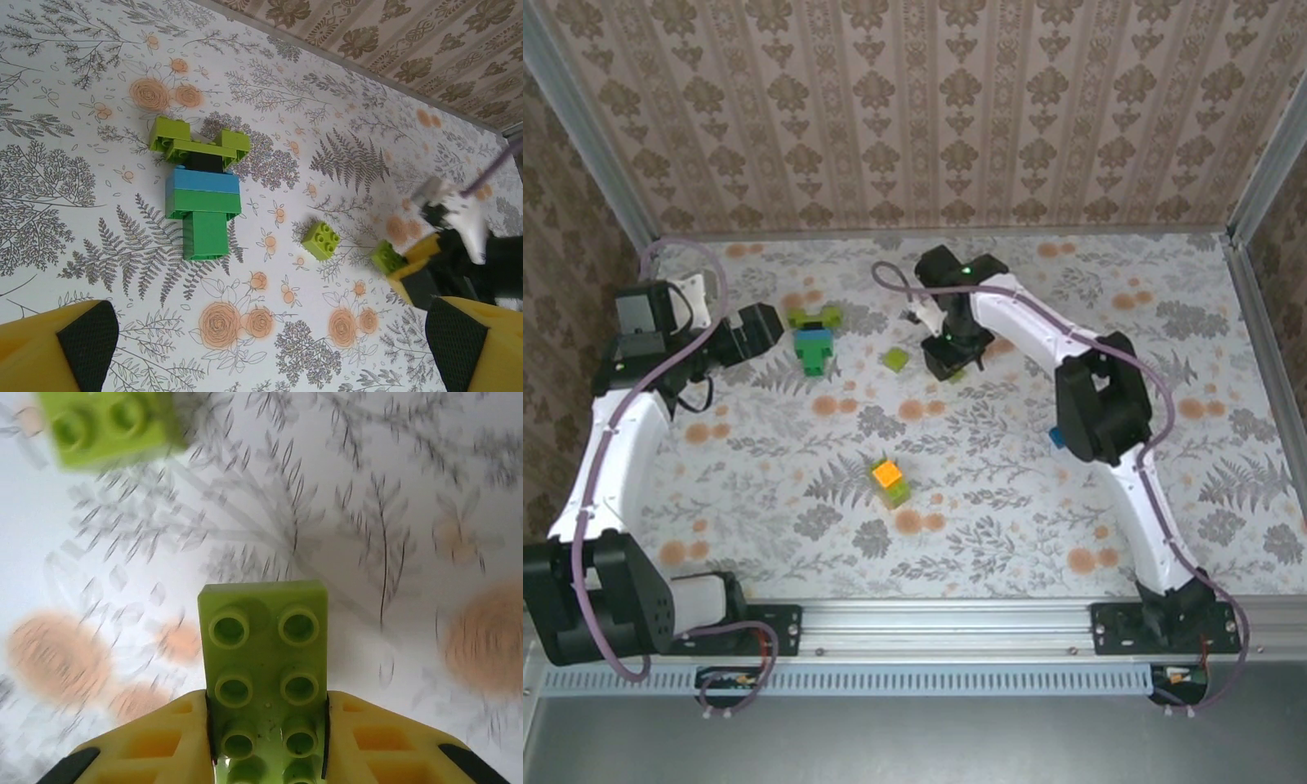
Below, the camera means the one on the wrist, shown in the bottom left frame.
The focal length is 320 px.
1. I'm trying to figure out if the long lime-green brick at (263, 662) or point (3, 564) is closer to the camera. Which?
The long lime-green brick at (263, 662).
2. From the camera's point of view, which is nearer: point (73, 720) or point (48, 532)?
Point (48, 532).
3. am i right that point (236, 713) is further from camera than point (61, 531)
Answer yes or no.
No.
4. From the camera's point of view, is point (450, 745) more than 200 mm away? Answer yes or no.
No.
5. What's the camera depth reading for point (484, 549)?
106 mm.
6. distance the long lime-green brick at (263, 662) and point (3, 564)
108 mm.
